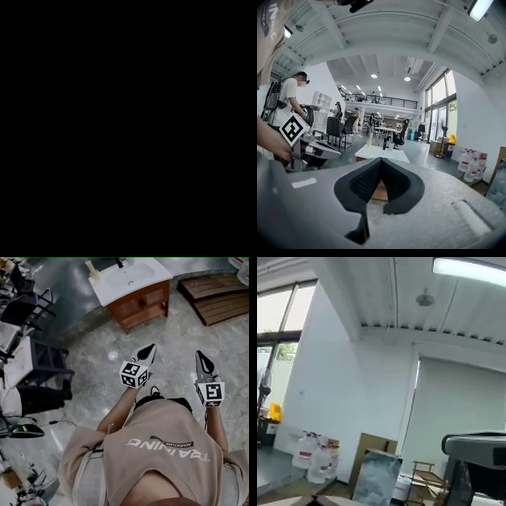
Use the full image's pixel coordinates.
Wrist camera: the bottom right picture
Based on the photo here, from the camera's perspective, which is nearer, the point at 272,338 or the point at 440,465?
the point at 440,465

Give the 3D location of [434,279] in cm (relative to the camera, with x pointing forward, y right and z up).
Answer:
(203.8, 67.7, 119.3)

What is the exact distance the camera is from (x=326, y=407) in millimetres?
2939

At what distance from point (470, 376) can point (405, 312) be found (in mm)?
1606

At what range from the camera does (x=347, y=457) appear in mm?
2666

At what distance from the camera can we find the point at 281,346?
12.310ft

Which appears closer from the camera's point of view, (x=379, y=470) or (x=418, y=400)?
(x=379, y=470)

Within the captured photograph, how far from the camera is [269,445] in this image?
2554 millimetres

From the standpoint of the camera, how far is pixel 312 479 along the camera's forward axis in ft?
6.022

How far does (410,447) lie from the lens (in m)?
2.873

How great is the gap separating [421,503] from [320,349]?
3.257 m

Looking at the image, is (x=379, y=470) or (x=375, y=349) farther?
(x=375, y=349)

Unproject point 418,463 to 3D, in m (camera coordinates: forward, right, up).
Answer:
(2.664, 0.661, -1.274)

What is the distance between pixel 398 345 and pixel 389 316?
559 mm

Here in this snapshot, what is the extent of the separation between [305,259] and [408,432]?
4684 millimetres

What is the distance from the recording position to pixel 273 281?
4.180 metres

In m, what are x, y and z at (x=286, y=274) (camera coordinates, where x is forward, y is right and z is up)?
(4.021, -2.304, 3.134)

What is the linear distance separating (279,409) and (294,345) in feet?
5.429

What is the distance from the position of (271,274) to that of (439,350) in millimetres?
4871

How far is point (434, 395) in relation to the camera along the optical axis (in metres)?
3.145

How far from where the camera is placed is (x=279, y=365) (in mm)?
3583

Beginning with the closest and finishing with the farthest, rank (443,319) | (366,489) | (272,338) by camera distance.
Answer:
(366,489) → (443,319) → (272,338)

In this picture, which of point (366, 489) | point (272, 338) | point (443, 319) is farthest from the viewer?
point (272, 338)
